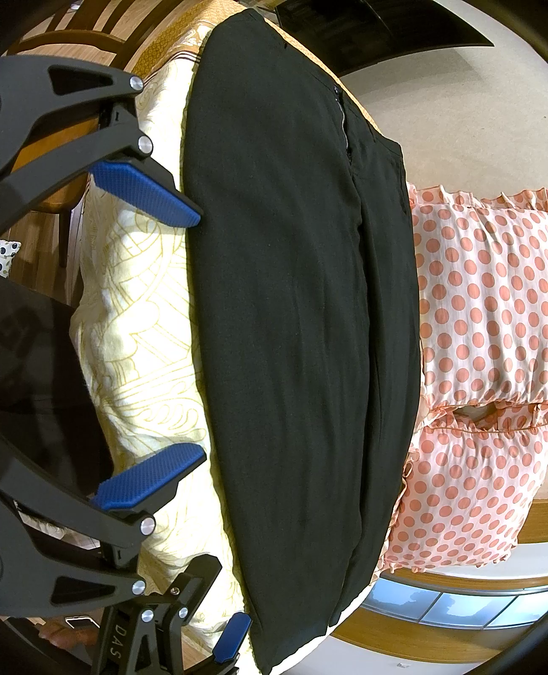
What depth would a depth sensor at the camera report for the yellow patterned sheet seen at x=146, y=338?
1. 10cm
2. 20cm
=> 1
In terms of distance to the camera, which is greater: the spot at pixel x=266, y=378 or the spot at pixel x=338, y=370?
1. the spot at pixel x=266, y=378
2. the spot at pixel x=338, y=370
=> 2
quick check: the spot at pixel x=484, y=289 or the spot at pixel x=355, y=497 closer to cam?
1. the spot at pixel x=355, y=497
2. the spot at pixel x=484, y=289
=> 1
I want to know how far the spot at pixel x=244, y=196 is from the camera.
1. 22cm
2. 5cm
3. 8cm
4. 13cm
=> 4
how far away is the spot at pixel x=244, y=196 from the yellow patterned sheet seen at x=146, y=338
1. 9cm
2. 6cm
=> 1
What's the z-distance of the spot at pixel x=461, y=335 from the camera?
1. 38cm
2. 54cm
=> 1
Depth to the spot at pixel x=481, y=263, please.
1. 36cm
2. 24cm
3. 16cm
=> 1
